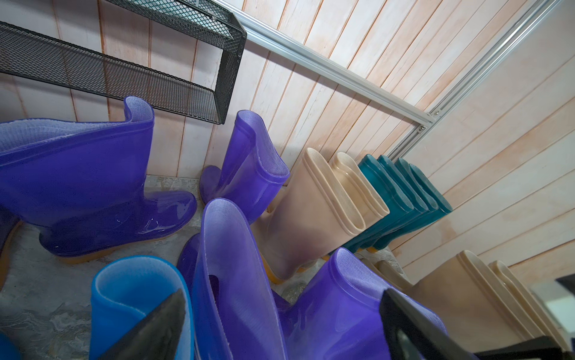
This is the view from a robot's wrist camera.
Distance from the claw tips to the purple rain boot at (248, 181) is estimated at 23.0 cm.
